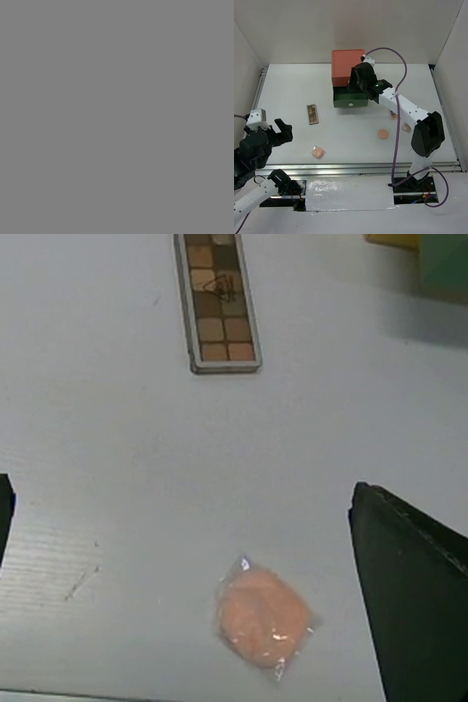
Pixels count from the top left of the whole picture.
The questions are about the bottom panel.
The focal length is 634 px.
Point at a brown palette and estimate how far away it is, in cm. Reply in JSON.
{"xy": [218, 316], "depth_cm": 47.1}
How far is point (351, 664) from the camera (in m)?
0.417
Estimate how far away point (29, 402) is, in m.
0.422
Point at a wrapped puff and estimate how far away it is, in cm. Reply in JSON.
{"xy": [262, 619], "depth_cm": 40.3}
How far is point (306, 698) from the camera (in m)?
0.403
